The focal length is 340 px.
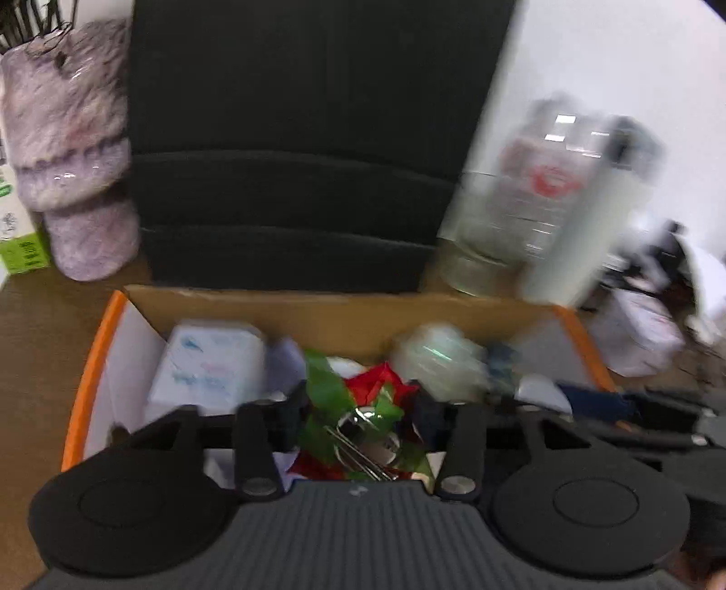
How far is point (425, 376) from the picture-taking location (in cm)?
20.5

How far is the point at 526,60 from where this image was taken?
9.86 inches

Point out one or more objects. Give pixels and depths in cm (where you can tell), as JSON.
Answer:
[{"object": "purple vase", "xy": [73, 154]}, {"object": "tissue pack", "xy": [209, 367], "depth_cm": 17.7}, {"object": "cardboard box", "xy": [345, 313], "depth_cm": 21.8}]

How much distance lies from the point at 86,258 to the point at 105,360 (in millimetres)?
163

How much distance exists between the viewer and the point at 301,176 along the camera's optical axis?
22.6 centimetres

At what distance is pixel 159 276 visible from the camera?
0.265 m

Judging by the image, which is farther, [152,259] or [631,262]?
[631,262]

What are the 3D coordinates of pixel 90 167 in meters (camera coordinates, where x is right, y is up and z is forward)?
(-0.207, 0.105, 0.183)

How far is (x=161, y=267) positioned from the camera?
25.9cm

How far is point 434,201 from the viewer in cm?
24.7

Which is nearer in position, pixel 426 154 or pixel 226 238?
pixel 426 154

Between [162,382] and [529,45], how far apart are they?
16.74 inches

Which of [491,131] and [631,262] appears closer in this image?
[491,131]

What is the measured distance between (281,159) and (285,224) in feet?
0.177

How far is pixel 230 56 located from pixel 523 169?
30.1 centimetres

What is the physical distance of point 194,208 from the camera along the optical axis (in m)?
0.230

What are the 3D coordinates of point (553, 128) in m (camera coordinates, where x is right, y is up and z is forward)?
(0.208, 0.190, 0.286)

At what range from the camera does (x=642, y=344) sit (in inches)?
10.43
